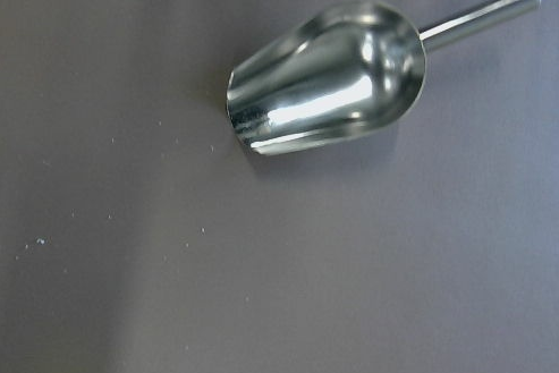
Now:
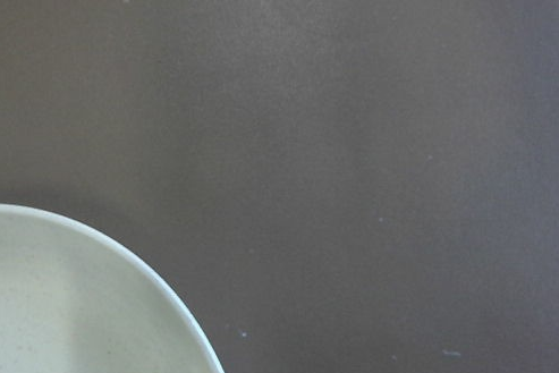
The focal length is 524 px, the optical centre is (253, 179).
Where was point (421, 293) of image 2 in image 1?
[47, 132]
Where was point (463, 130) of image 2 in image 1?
[101, 66]
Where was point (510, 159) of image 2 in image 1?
[116, 87]
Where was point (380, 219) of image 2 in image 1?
[43, 93]
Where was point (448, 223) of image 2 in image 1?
[74, 106]
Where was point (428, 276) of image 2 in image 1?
[54, 126]
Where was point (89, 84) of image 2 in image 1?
out of view
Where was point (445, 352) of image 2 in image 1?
[47, 160]
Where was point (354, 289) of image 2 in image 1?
[17, 121]
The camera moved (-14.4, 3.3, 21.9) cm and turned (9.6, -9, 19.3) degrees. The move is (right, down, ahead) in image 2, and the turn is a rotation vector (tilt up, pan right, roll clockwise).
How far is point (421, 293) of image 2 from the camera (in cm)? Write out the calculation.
Match in image 1: (47, 132)
Lens distortion: small
Corrected for the turn = (47, 132) rotated by (-9.6, 9, -19.3) degrees = (145, 273)
Shift in x = 145 - 421 = -276 px
Pixels from centre = 145 - 253 = -108 px
Depth = (focal length * move right - pixels from centre * move ahead) / shift = (524 * (-14.4) - (-108) * 21.9) / (-276) = (-7545.6 - (-2365.2)) / (-276) = -5180.4 / (-276) = 18.8 cm
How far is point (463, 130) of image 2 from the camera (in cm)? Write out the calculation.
Match in image 1: (101, 66)
Lens distortion: small
Corrected for the turn = (101, 66) rotated by (-9.6, 9, -19.3) degrees = (174, 196)
Shift in x = 174 - 463 = -289 px
Pixels from centre = 174 - 253 = -79 px
Depth = (focal length * move right - pixels from centre * move ahead) / shift = (524 * (-14.4) - (-79) * 21.9) / (-289) = (-7545.6 - (-1730.1)) / (-289) = -5815.5 / (-289) = 20.1 cm
